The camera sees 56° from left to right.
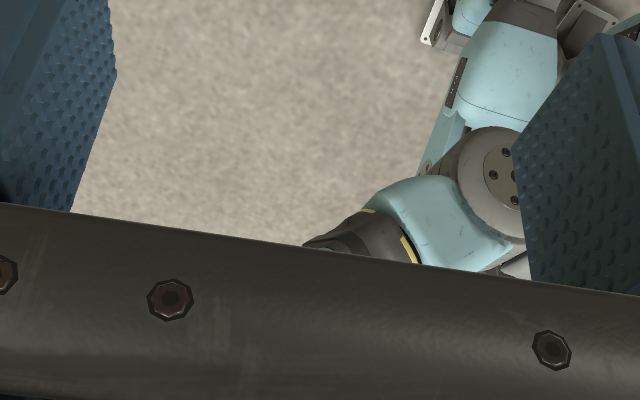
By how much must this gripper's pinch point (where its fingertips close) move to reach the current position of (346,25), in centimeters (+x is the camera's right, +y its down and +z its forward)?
(6.3, -40.9, 138.6)

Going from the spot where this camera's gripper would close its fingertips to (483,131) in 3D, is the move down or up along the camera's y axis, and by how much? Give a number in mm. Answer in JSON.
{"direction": "up", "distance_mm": 31}

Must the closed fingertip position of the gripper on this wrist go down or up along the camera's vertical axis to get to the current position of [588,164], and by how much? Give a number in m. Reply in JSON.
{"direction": "down", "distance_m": 0.024}

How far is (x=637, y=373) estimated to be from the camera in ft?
0.228

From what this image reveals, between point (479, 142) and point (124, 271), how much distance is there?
1.626 feet

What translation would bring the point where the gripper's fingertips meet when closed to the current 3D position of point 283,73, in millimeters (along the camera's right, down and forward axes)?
(-102, -308, 1481)

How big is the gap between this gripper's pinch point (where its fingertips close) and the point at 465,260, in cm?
38.3

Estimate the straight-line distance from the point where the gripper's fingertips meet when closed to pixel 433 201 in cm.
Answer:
38.1

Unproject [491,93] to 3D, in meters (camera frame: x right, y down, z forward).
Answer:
(0.262, -0.162, 0.916)

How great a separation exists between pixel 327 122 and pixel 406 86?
24.2cm

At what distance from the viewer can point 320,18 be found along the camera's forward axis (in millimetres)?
1509

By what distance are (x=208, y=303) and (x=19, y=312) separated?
18 mm

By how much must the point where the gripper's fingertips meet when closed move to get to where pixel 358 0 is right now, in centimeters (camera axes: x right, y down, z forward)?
(9.0, -45.9, 134.6)

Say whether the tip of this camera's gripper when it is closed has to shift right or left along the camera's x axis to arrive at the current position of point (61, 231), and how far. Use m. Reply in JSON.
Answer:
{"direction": "left", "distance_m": 0.032}

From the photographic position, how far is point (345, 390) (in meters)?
0.062

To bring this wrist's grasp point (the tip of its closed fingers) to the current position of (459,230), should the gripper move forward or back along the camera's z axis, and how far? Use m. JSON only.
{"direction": "forward", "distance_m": 0.365}

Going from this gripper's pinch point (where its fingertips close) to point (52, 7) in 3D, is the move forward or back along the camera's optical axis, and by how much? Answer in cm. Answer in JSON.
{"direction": "back", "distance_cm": 3.5}

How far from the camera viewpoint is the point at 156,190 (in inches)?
74.43

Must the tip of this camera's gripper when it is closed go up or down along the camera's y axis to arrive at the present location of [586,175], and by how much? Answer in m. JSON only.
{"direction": "down", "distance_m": 0.026}

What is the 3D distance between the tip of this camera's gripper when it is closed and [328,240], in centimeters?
35.7
